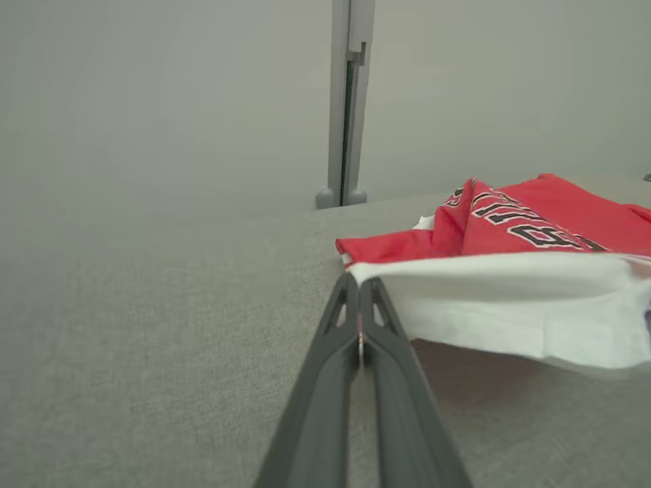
From the camera's point of view, how much farther is the spot at pixel [402, 176] than the spot at pixel [359, 80] (centimetres)? Round it. Tell me briefly.
Answer: Around 13 cm deeper.
How far away does the spot at pixel [523, 57] sit from the point where this was shot (centimetres)? Round it. Tell me briefly.
Answer: 63 cm from the camera.
what is distance of the spot at pixel [8, 148] to the camera
I need it in centimetres. Round it. Tell me briefly.
Answer: It's roughly 52 cm from the lens.
Estimate the distance that separates the spot at pixel [28, 261] and the spot at pixel [45, 206]. I need it in centimetres. Round it. Tell me briefly.
Answer: 35 cm
